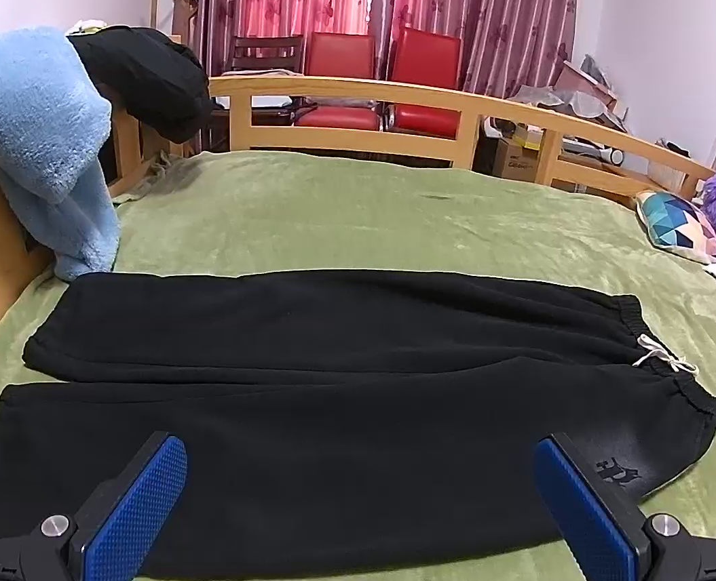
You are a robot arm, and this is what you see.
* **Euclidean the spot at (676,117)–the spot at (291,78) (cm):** 178
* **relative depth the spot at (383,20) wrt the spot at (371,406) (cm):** 157
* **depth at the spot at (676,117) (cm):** 146
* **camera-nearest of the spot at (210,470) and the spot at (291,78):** spot at (210,470)
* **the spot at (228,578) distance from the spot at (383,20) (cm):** 246
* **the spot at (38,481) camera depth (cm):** 28
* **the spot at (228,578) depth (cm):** 26
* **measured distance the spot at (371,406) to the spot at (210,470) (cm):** 17
